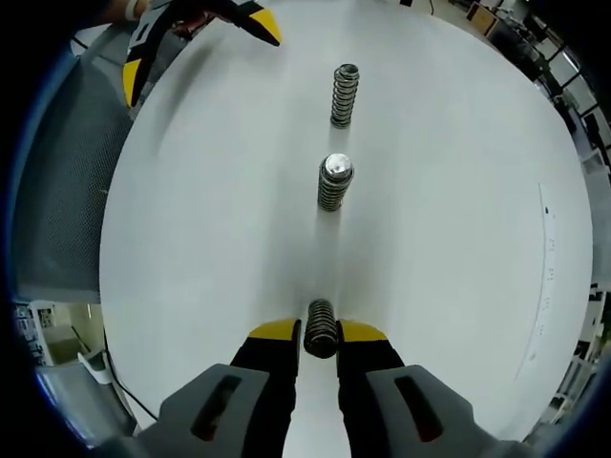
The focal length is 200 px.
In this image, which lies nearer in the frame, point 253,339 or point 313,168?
point 253,339

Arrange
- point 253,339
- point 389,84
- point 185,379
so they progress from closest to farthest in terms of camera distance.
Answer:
point 253,339
point 185,379
point 389,84

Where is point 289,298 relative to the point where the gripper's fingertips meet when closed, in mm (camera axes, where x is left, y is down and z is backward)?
(20, -18, -6)

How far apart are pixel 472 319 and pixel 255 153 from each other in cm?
23.0

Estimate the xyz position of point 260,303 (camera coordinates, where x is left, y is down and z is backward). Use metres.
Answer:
(0.037, 0.049, -0.131)

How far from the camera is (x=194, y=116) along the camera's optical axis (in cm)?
14.9

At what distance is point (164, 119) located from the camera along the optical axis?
5.96 inches

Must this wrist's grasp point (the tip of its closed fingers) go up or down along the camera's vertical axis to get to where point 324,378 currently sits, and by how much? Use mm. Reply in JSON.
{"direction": "down", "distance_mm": 48}

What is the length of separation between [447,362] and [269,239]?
0.184 m

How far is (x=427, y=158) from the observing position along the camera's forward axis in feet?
0.462

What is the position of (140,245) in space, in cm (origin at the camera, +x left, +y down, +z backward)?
(16.1, 1.2, -13.7)

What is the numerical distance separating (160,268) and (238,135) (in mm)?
130

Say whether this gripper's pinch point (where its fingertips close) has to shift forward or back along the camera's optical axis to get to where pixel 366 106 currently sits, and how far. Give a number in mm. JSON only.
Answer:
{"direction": "forward", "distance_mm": 21}

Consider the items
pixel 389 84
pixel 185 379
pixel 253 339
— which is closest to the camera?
pixel 253 339

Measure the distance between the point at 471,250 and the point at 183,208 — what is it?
240 mm

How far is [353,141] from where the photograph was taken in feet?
0.467

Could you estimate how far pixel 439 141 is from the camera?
5.62 inches

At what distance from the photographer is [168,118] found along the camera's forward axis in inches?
5.95

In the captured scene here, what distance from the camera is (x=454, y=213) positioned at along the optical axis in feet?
0.445

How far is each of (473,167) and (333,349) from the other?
192 mm

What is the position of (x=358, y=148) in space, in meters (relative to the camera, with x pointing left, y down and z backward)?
(-0.034, -0.064, -0.142)

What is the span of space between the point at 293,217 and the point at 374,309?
85mm

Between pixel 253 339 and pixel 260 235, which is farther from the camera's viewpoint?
pixel 260 235

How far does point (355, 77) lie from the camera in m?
0.089

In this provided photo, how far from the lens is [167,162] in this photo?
0.144 m

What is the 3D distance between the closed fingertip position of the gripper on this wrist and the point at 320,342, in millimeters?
37

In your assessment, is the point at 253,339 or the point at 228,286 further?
the point at 228,286
